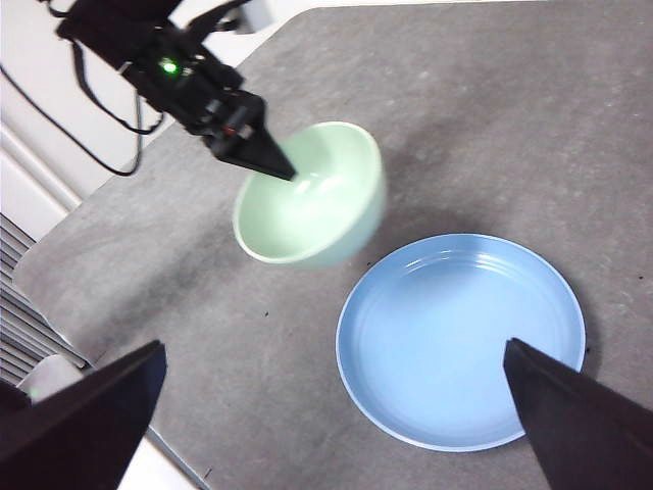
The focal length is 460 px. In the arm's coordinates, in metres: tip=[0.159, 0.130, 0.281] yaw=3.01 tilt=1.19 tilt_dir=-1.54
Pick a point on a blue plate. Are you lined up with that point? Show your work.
Blue plate: pixel (458, 342)
Where the gripper would land if it went straight down: below the picture
Error right in the picture ~ 0.013 m
Error up in the picture ~ 0.154 m
Picture right, in the arm's axes = (cos(yaw), sin(yaw)) = (cos(3.01), sin(3.01)) = (-0.991, 0.131)
Picture up, in the arm's axes = (-sin(yaw), cos(yaw)) = (-0.131, -0.991)
Move = error right * picture right + error up * picture up = 0.013 * (-0.991, 0.131) + 0.154 * (-0.131, -0.991) = (-0.033, -0.151) m
Goal = tip + move = (0.159, 0.130) + (-0.033, -0.151) = (0.126, -0.021) m
Length of the move = sqrt((-0.033)**2 + (-0.151)**2) = 0.155 m
Lined up (within 0.02 m)? 0.155 >= 0.02, so no
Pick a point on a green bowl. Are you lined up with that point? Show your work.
Green bowl: pixel (310, 200)
Where the gripper would land if it went straight down: below the picture
Error right in the picture ~ -0.093 m
Error up in the picture ~ 0.287 m
Picture right, in the arm's axes = (cos(yaw), sin(yaw)) = (cos(3.01), sin(3.01)) = (-0.991, 0.131)
Picture up, in the arm's axes = (-sin(yaw), cos(yaw)) = (-0.131, -0.991)
Move = error right * picture right + error up * picture up = -0.093 * (-0.991, 0.131) + 0.287 * (-0.131, -0.991) = (0.055, -0.297) m
Goal = tip + move = (0.159, 0.130) + (0.055, -0.297) = (0.214, -0.167) m
Length of the move = sqrt(0.055**2 + (-0.297)**2) = 0.302 m
Lined up (within 0.02 m)? 0.302 >= 0.02, so no
